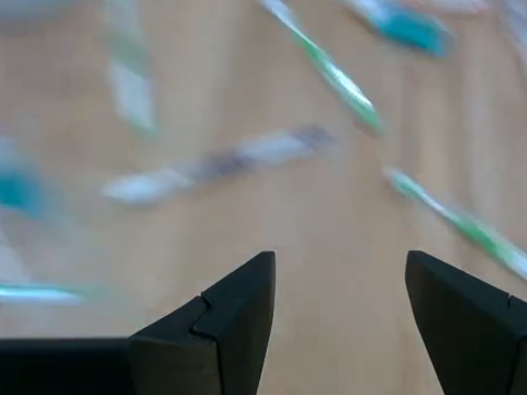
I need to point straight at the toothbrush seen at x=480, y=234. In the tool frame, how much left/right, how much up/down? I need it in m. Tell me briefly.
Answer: You'd move 0.143 m to the right and 0.079 m down.
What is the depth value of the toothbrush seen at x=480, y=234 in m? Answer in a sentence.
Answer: The toothbrush seen at x=480, y=234 lies at roughly 0.313 m from the camera.
